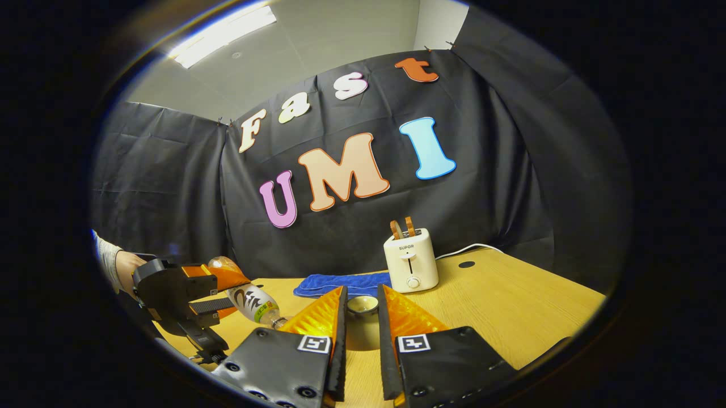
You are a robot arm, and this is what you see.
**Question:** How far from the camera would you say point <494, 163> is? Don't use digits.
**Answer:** Twenty-two inches.

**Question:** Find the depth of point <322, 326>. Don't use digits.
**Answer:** Three inches.

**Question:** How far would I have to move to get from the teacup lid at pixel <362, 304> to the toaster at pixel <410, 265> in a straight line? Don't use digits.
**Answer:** Thirteen inches.

